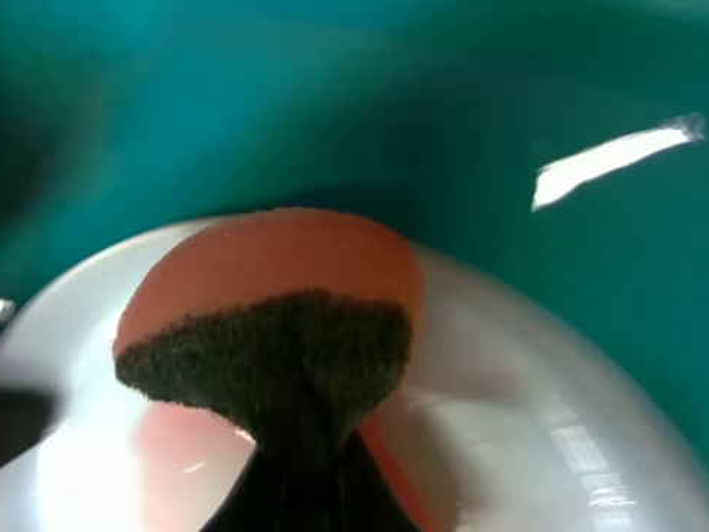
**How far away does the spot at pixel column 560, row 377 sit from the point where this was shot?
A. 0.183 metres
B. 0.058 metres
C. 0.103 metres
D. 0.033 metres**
C.

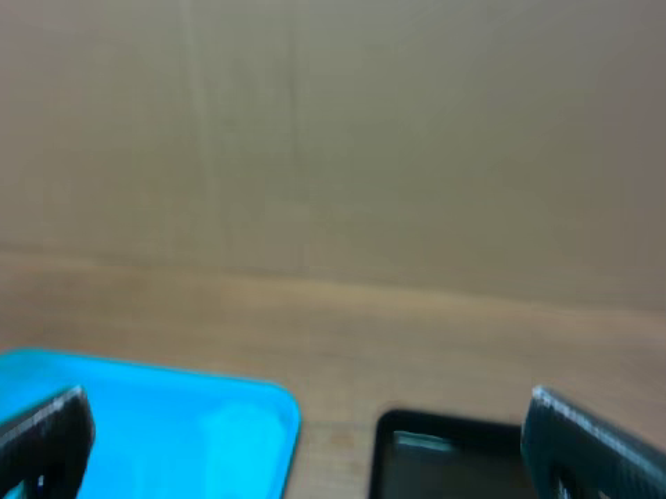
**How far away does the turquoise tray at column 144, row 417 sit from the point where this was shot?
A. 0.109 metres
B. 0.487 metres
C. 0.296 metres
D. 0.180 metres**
B.

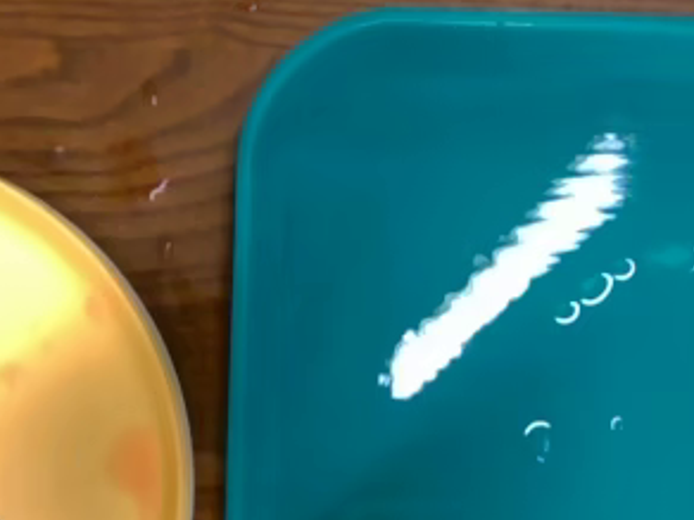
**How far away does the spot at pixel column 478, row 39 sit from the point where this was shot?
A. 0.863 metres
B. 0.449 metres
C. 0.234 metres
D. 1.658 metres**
C.

